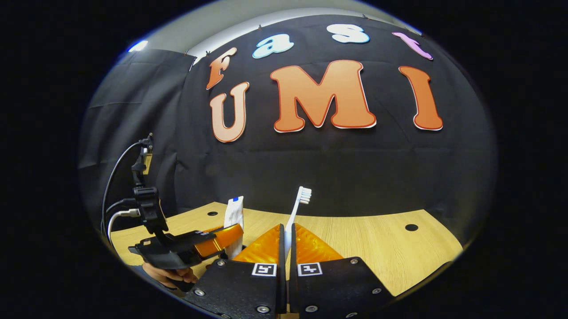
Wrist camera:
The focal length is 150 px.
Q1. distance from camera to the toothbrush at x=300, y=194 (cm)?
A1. 17.2 cm

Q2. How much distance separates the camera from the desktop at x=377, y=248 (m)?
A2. 0.242 m

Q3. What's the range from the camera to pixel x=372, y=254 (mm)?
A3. 224 mm

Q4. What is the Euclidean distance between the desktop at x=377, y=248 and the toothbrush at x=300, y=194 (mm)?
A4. 310 mm

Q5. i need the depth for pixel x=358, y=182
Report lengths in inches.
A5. 17.3 in

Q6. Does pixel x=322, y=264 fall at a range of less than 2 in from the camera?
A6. no

